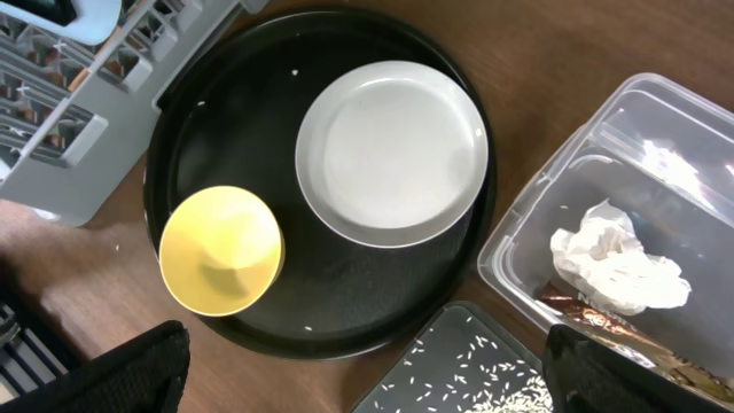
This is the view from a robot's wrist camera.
(1) Relative to the TCP, is the dishwasher rack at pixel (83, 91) off to the right? Answer yes or no.
Solution: No.
(2) Per the end effector's camera, does it need to go up or down to point at the dishwasher rack?
Solution: Needs to go up.
(3) Would the gripper have to move left or right to meet the white napkin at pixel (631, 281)?
Solution: My answer: right.
